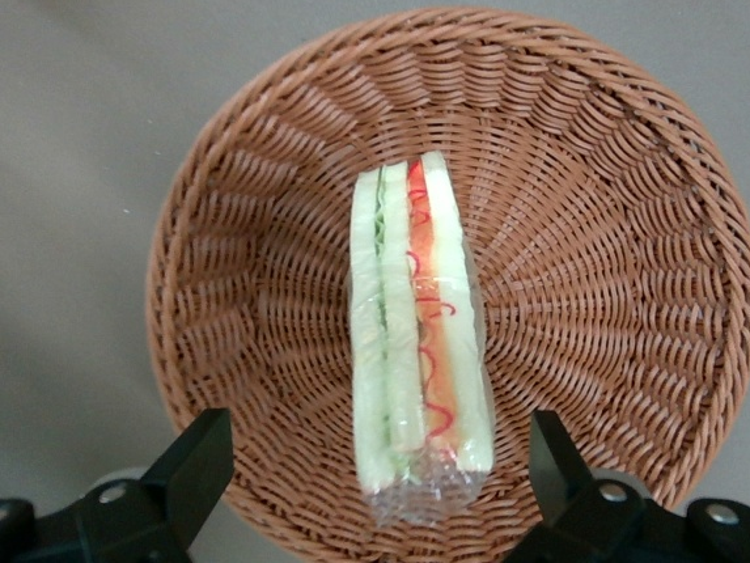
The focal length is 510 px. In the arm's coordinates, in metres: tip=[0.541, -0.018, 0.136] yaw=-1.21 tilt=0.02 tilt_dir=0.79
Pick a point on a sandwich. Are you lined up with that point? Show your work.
Sandwich: at (415, 339)
Spot straight below the gripper: (388, 395)
Gap right in the picture ≈ 0.010 m
Gap up in the picture ≈ 0.017 m
Picture right, in the arm's axes = (cos(yaw), sin(yaw)) = (cos(-1.21), sin(-1.21)) = (0.353, -0.936)
Picture up, in the arm's axes = (-sin(yaw), cos(yaw)) = (0.936, 0.353)
Move = gap right × picture right + gap up × picture up = 0.010 × (0.353, -0.936) + 0.017 × (0.936, 0.353) = (0.019, -0.003) m
New position = tip + move = (0.541, -0.018) + (0.019, -0.003) = (0.560, -0.021) m
Length of the move = √(0.019² + (-0.003)²) = 0.019 m
Lined up (within 0.02 m)? 0.019 < 0.02, so yes
